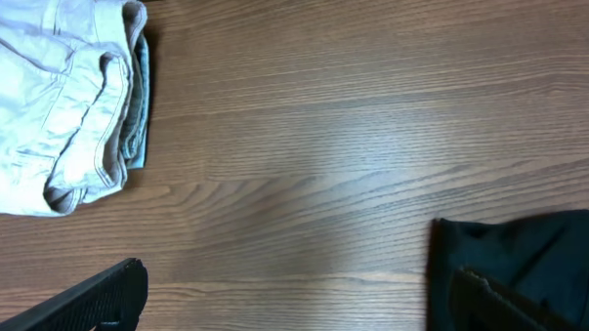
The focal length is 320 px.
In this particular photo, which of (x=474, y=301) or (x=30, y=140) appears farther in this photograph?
(x=30, y=140)

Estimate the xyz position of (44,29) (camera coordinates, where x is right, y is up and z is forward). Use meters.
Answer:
(-0.288, 0.157, 0.368)

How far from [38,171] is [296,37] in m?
0.32

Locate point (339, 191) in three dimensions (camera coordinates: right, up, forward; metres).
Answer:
(0.056, -0.032, 0.390)

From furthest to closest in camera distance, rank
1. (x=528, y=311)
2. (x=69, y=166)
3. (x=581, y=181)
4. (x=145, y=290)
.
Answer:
1. (x=581, y=181)
2. (x=69, y=166)
3. (x=145, y=290)
4. (x=528, y=311)

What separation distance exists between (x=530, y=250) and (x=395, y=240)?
0.15 metres

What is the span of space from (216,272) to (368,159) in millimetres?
235

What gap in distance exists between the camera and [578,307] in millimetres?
347

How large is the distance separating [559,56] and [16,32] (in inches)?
24.97

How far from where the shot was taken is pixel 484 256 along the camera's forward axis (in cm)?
36.0

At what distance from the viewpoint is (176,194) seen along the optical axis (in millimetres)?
409

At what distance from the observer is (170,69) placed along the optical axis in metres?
0.42

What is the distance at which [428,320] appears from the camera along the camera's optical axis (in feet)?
1.21

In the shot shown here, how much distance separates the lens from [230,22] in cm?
42.3

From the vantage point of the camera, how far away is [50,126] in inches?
13.16

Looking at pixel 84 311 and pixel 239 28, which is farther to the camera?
pixel 239 28

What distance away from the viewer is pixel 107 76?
0.35 meters

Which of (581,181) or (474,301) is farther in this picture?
(581,181)

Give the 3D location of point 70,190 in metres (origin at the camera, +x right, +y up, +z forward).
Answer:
(-0.244, -0.028, 0.348)

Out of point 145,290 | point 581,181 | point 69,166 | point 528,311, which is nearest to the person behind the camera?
point 528,311

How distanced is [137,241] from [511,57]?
52.5 cm

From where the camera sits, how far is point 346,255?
0.38m

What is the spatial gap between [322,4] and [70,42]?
30.1 centimetres
